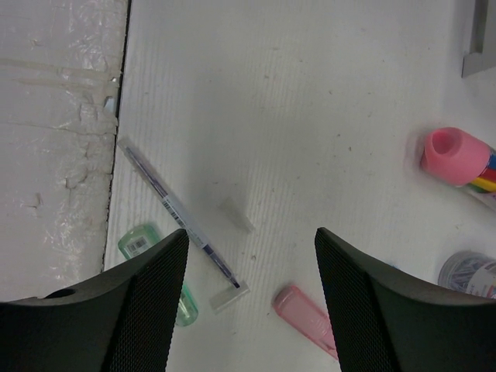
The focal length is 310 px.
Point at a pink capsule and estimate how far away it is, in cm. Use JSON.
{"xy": [306, 310], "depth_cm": 24.9}
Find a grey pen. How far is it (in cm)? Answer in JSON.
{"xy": [178, 213], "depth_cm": 23.1}
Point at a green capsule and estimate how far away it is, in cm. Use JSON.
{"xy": [136, 242], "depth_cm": 21.9}
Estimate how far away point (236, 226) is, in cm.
24.5
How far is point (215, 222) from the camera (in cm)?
24.1
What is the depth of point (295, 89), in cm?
24.8
